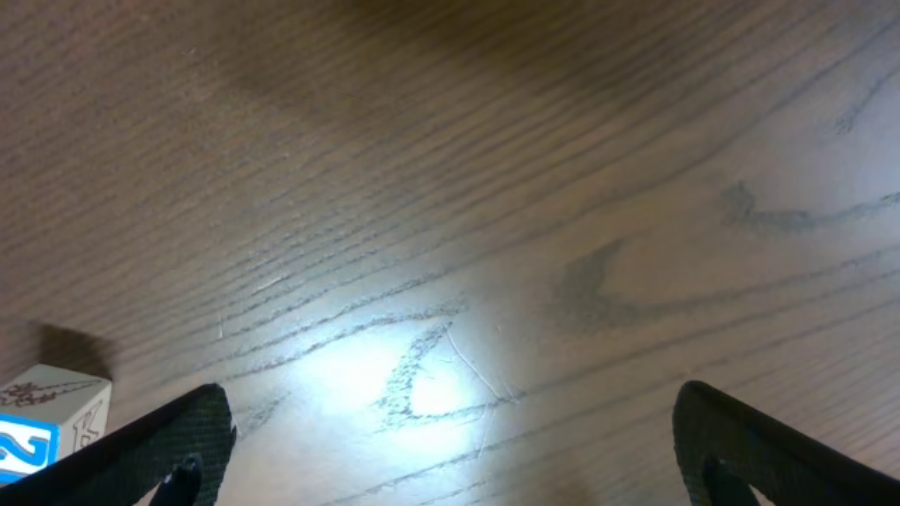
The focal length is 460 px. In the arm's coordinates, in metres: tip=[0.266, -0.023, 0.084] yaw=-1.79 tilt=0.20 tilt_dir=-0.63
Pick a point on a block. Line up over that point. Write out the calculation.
Block: at (54, 399)
Where the gripper would land: (427, 279)
Error right in the image: about -0.142 m
Error up in the image: about -0.040 m
Image right, in the arm's axes = (cos(yaw), sin(yaw)) = (cos(-1.79), sin(-1.79)) = (-0.217, -0.976)
Image up, in the arm's axes = (-sin(yaw), cos(yaw)) = (0.976, -0.217)
Move = error right * image right + error up * image up = -0.142 * (-0.217, -0.976) + (-0.040) * (0.976, -0.217) = (-0.008, 0.147) m
Target = tip + move = (0.266, -0.023) + (-0.008, 0.147) = (0.258, 0.124) m
Length of the move = sqrt((-0.008)^2 + 0.147^2) = 0.147 m
Already lined up (within 0.02 m)? 0.147 >= 0.02, so no
